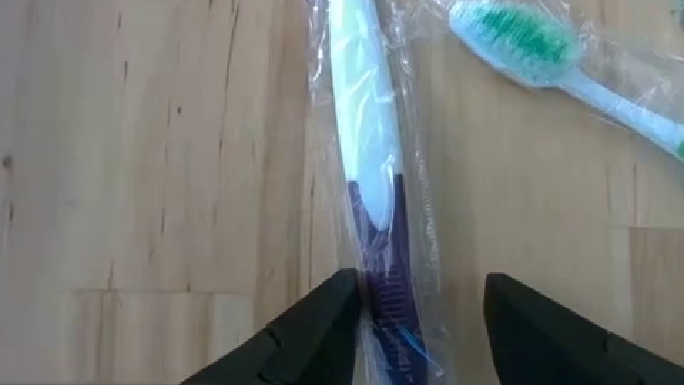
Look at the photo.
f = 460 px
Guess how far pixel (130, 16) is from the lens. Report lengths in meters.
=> 0.113 m from the camera.
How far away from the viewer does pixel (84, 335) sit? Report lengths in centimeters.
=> Its depth is about 10.3 cm.
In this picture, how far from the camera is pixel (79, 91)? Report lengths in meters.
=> The depth is 0.110 m.
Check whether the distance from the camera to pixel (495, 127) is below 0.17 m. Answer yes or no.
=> Yes.
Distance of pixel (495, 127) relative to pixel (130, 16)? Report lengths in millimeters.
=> Somewhere around 91 mm.
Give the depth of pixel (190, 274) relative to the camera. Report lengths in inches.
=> Pixel (190, 274) sits about 4.2 in away.
